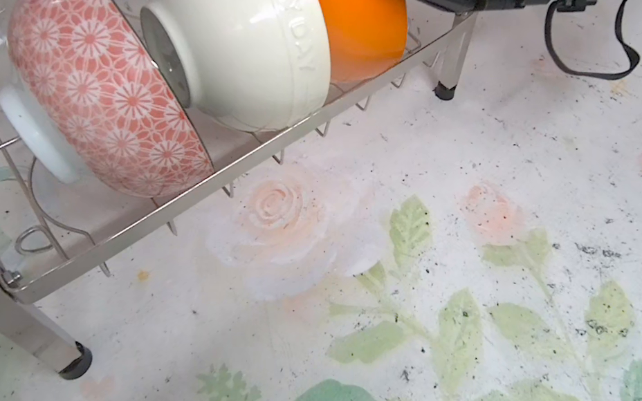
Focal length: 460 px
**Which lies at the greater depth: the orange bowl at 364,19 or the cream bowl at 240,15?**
The orange bowl

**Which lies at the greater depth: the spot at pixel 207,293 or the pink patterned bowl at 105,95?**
The spot at pixel 207,293

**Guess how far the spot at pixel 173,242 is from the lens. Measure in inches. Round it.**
12in

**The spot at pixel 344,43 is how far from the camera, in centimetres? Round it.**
25cm

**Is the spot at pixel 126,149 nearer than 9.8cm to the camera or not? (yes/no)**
No

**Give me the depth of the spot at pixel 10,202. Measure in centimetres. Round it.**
32cm

